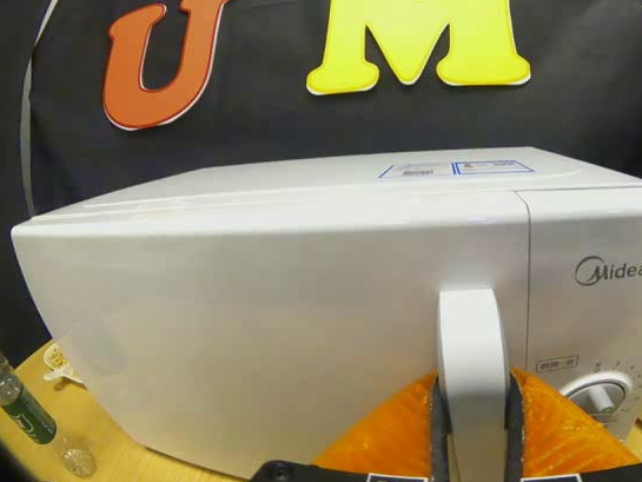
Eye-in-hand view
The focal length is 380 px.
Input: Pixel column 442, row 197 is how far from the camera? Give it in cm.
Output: approximately 11.9 cm
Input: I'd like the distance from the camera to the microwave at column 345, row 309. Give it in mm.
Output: approximately 129 mm
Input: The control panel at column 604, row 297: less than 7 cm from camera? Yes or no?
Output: no
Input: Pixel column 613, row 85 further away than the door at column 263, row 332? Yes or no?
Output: yes
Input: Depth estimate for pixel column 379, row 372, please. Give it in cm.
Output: approximately 13.5 cm
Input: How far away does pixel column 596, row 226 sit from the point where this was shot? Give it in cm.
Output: approximately 9.6 cm
